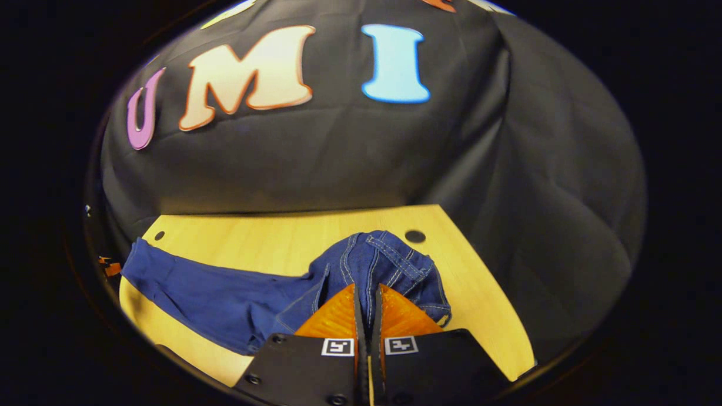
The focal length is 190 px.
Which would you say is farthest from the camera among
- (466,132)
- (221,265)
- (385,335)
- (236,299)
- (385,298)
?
(466,132)

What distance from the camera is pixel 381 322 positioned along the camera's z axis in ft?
0.276

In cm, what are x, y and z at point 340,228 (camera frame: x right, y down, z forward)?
(-5.3, 7.5, 48.6)

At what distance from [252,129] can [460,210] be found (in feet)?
2.283

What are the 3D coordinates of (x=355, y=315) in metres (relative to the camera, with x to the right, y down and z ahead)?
(-0.004, 0.074, 0.092)

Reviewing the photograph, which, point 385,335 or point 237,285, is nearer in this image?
point 385,335

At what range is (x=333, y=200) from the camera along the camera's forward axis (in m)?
0.512

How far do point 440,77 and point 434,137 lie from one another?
0.633ft

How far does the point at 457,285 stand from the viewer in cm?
32.5

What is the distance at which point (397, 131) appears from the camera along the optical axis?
1.378 feet

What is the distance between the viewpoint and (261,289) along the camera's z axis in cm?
28.5

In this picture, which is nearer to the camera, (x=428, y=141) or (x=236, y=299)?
(x=236, y=299)

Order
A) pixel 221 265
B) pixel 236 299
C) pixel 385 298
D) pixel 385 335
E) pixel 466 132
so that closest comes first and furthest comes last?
pixel 385 335 → pixel 385 298 → pixel 236 299 → pixel 221 265 → pixel 466 132

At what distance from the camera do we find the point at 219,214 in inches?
19.27

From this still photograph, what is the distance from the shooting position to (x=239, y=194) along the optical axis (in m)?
0.446

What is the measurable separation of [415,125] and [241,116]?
1.383ft

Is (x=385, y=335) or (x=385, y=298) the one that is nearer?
(x=385, y=335)

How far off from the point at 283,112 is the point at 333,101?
11.3 cm

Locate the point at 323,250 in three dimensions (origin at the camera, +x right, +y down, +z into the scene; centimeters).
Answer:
(-8.8, 12.4, 41.4)

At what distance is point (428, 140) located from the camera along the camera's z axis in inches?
17.53

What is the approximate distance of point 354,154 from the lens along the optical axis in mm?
440

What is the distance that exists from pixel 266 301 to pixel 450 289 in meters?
0.359

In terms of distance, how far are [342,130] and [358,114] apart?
0.057 metres
